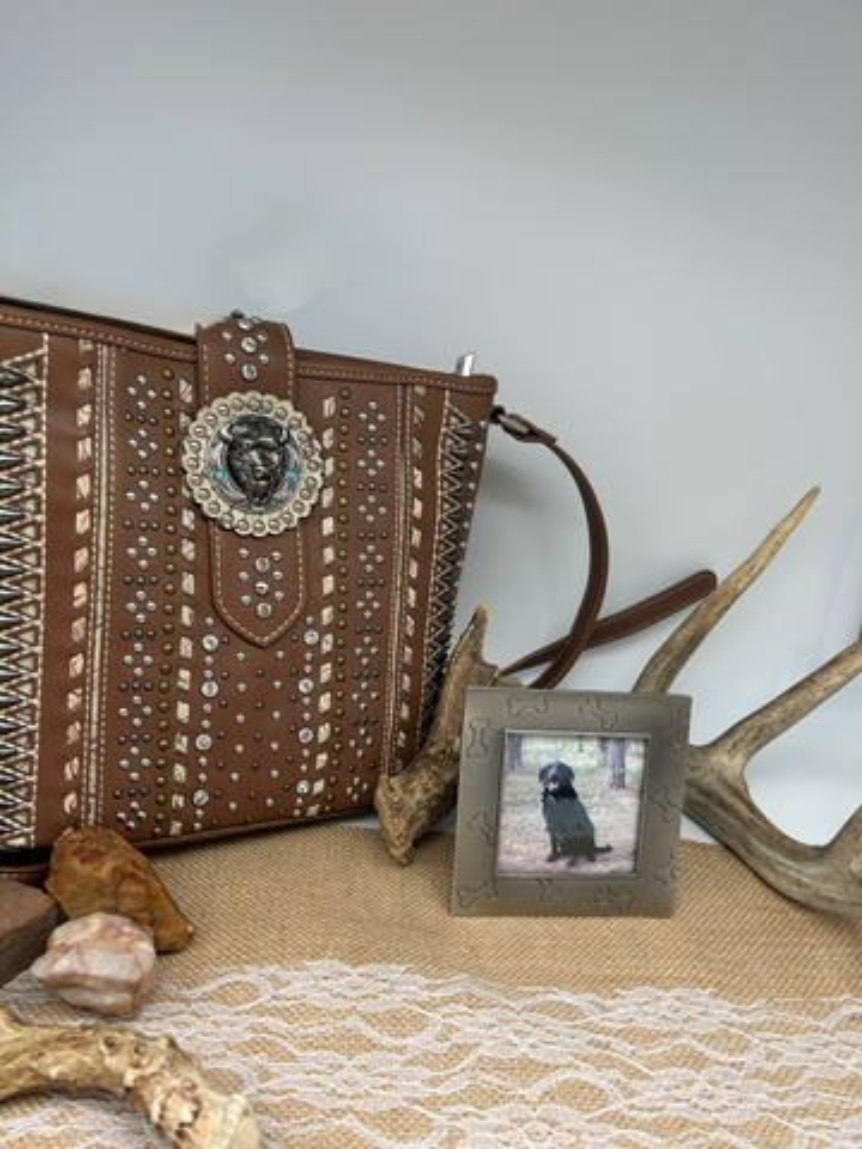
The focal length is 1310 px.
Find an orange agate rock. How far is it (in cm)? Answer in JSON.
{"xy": [113, 884], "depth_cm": 59.4}
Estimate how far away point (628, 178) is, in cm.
85.9
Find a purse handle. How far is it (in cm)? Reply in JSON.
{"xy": [595, 578], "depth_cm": 79.4}
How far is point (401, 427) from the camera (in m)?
0.714
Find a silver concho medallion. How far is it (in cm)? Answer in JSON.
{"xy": [252, 463], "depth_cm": 66.3}
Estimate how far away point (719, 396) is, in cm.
88.6
